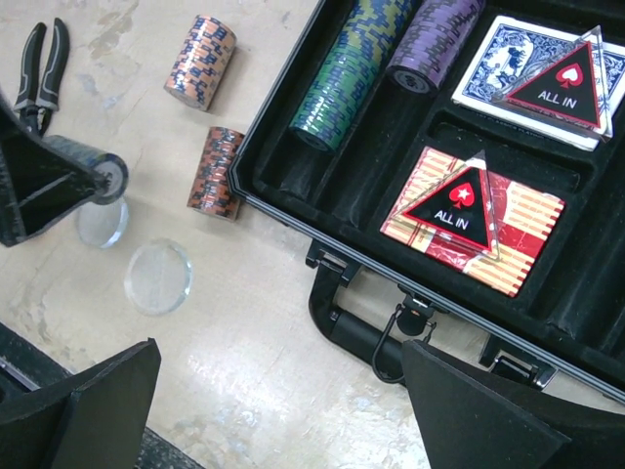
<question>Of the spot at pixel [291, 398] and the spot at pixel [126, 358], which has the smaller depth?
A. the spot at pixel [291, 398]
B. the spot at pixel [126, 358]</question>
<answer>B</answer>
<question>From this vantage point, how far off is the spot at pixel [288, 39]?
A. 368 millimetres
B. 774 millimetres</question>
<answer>A</answer>
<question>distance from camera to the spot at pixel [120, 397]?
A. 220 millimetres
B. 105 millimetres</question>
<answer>B</answer>
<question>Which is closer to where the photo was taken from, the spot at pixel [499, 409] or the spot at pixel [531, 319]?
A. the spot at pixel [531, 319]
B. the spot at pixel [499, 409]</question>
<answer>B</answer>
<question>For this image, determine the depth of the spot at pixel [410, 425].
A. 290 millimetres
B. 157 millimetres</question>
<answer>A</answer>
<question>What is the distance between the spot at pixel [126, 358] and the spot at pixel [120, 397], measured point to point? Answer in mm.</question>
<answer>10 millimetres</answer>
